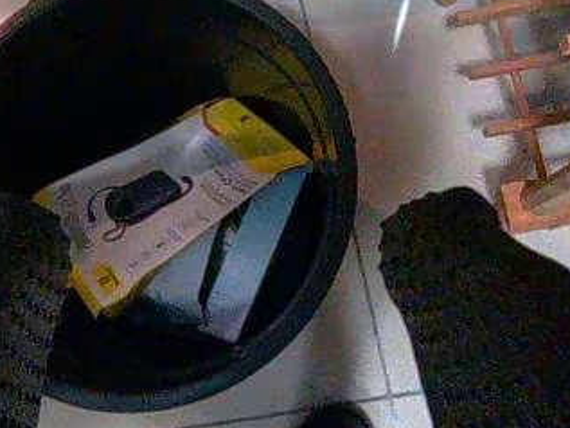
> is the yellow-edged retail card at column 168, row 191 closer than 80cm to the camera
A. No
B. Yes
B
